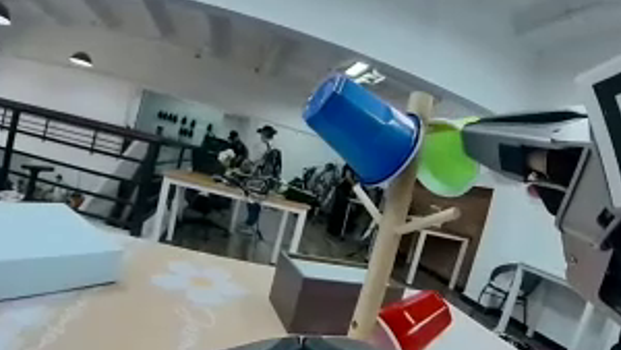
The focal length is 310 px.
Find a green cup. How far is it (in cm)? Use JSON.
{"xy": [446, 156], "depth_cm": 25.5}
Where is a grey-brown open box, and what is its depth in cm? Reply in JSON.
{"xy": [309, 295], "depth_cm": 47.2}
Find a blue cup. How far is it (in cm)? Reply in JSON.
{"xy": [363, 127], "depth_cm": 23.1}
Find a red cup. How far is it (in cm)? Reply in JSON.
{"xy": [412, 319], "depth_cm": 28.3}
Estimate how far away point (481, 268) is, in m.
3.674
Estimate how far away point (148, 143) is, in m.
2.514
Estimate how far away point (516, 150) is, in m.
0.177
